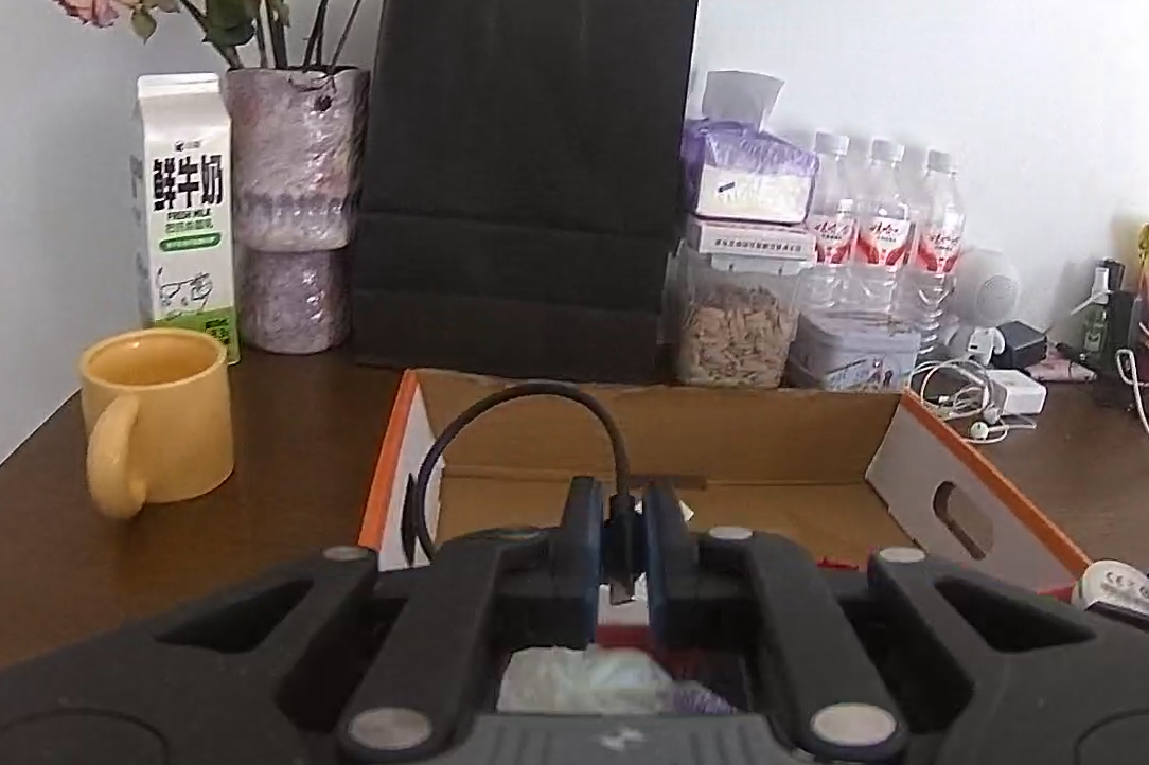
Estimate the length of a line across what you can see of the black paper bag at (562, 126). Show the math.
True size ≈ 24.9 cm
Endpoints: (370, 107), (680, 139)
Apparent size = √((680 - 370)² + (139 - 107)²) = 312 px
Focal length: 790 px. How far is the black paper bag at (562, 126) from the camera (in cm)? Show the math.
Distance from the camera = focal length · true size / apparent size = 790 · 24.9 / 312 = 63.0 cm
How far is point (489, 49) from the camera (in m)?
0.60
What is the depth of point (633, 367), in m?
0.67
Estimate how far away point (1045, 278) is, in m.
0.84
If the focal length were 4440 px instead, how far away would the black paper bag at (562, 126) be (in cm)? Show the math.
Distance from the camera = focal length · true size / apparent size = 4440 · 24.9 / 312 = 354.3 cm
